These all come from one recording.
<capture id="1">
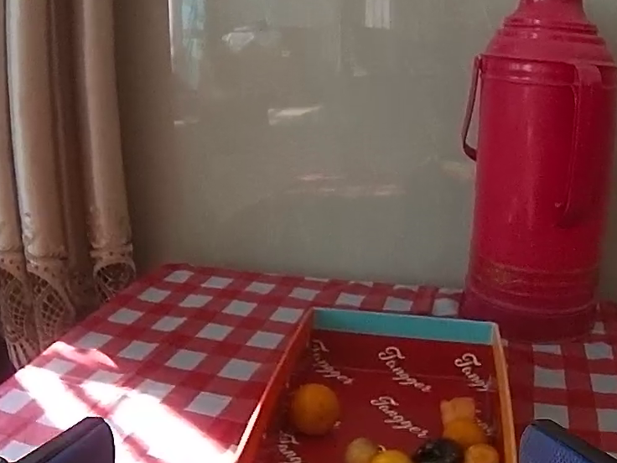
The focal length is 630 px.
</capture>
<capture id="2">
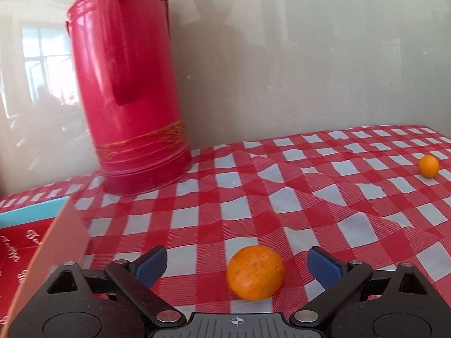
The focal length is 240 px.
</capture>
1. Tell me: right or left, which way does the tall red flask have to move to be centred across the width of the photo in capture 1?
left
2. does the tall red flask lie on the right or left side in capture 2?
left
